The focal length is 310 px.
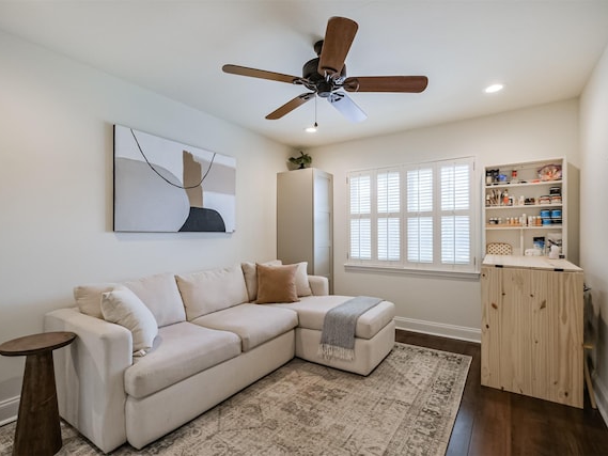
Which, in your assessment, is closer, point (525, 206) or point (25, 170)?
point (25, 170)

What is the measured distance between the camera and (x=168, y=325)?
2.67 metres

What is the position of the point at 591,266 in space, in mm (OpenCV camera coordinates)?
(2487, 332, 2619)

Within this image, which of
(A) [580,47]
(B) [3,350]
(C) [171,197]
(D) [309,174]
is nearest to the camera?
(B) [3,350]

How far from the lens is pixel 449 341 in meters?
3.66

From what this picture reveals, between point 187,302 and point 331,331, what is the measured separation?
138 centimetres

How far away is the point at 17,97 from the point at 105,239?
1.18 metres

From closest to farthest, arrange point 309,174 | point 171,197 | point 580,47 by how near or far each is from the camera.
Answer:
1. point 580,47
2. point 171,197
3. point 309,174

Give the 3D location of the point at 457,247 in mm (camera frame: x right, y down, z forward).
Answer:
(1899, 236, 3766)

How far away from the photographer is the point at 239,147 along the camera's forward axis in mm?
4052

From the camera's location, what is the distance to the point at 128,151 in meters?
2.83

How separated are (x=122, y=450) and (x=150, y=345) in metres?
0.59

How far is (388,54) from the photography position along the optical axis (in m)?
2.38

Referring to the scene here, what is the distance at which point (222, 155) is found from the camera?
3.75 m

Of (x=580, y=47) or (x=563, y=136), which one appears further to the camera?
(x=563, y=136)

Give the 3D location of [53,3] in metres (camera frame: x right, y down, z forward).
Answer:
(-1.51, -1.36, 1.90)

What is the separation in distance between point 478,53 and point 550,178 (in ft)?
5.60

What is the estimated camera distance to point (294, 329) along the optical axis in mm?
3100

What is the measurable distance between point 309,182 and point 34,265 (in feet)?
10.0

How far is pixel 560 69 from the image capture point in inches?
101

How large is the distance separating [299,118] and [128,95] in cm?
176

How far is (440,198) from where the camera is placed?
3882mm

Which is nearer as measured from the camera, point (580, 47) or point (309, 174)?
point (580, 47)
